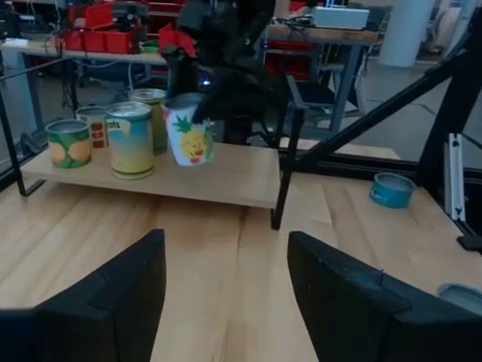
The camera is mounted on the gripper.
the pineapple-labelled can at (128,114) overall length	11.2 cm
the pineapple-labelled can at (128,114)_width	6.1 cm
measured depth of the shelf board at (237,181)	52.1 cm
